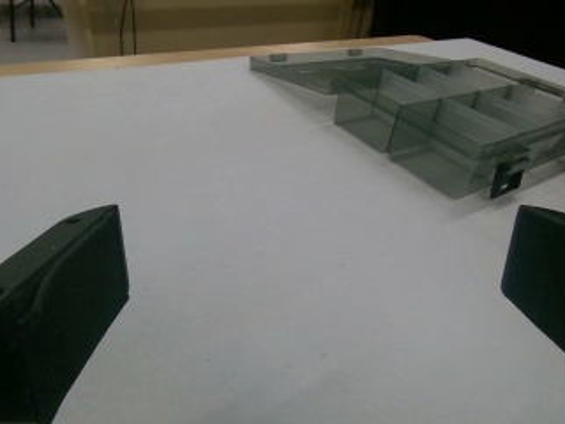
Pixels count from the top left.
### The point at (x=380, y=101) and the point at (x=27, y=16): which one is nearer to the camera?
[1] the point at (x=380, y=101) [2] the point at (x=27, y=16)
1

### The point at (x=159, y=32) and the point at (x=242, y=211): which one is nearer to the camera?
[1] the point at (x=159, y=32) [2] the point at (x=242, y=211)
2

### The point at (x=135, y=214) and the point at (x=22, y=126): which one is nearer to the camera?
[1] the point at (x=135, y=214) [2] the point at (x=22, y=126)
1

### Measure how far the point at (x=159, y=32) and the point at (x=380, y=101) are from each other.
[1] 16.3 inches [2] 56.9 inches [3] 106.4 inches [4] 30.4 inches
2

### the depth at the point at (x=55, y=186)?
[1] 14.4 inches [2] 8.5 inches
2

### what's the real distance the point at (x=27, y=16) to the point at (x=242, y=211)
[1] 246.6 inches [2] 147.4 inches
2

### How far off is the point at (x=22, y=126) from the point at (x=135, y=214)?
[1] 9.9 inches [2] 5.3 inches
2

